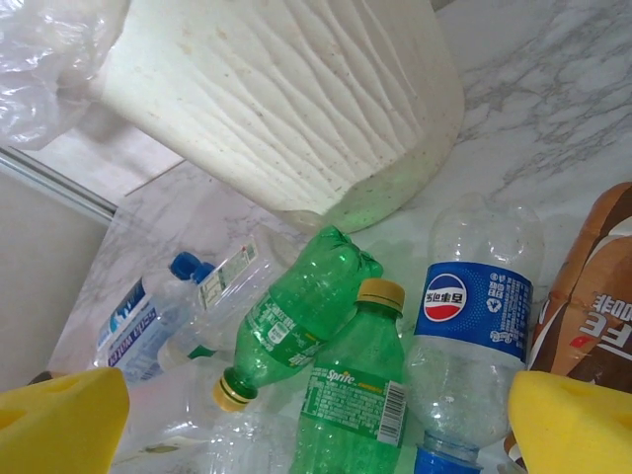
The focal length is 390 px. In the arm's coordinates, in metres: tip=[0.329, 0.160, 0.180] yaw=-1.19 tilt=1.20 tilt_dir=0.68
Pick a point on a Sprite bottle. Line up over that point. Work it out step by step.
Sprite bottle: pixel (303, 308)
Spot straight below the gripper: (505, 467)
Gap right in the picture ~ -0.096 m
Gap up in the picture ~ 0.101 m
Picture right, in the arm's axes = (cos(yaw), sin(yaw)) = (cos(-1.19), sin(-1.19)) = (0.372, -0.928)
Picture up, in the arm's axes = (-sin(yaw), cos(yaw)) = (0.928, 0.372)
Move = gap right * picture right + gap up * picture up = -0.096 * (0.372, -0.928) + 0.101 * (0.928, 0.372) = (0.058, 0.127) m
Goal = tip + move = (0.329, 0.160) + (0.058, 0.127) = (0.387, 0.287) m
Length of the move = sqrt(0.058**2 + 0.127**2) = 0.140 m
Lined up before moving (within 0.02 m)? 0.140 >= 0.02, so no
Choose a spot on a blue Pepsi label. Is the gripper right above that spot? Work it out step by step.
Blue Pepsi label: pixel (477, 303)
Spot straight below the gripper: (505, 467)
Gap right in the picture ~ 0.017 m (measured in the arm's xy plane; from this camera angle, the point appears left of the landing spot)
Gap up in the picture ~ 0.066 m
Picture right, in the arm's axes = (cos(yaw), sin(yaw)) = (cos(-1.19), sin(-1.19)) = (0.372, -0.928)
Picture up, in the arm's axes = (-sin(yaw), cos(yaw)) = (0.928, 0.372)
Move = gap right * picture right + gap up * picture up = 0.017 * (0.372, -0.928) + 0.066 * (0.928, 0.372) = (0.068, 0.009) m
Goal = tip + move = (0.329, 0.160) + (0.068, 0.009) = (0.397, 0.169) m
Length of the move = sqrt(0.068**2 + 0.009**2) = 0.069 m
Lined up (within 0.02 m)? 0.069 >= 0.02, so no
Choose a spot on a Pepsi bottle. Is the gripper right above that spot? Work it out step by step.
Pepsi bottle: pixel (466, 355)
Spot straight below the gripper: (505, 467)
Gap right in the picture ~ 0.004 m
Gap up in the picture ~ 0.043 m
Picture right, in the arm's axes = (cos(yaw), sin(yaw)) = (cos(-1.19), sin(-1.19)) = (0.372, -0.928)
Picture up, in the arm's axes = (-sin(yaw), cos(yaw)) = (0.928, 0.372)
Move = gap right * picture right + gap up * picture up = 0.004 * (0.372, -0.928) + 0.043 * (0.928, 0.372) = (0.041, 0.012) m
Goal = tip + move = (0.329, 0.160) + (0.041, 0.012) = (0.370, 0.172) m
Length of the move = sqrt(0.041**2 + 0.012**2) = 0.043 m
Lined up (within 0.02 m)? 0.043 >= 0.02, so no
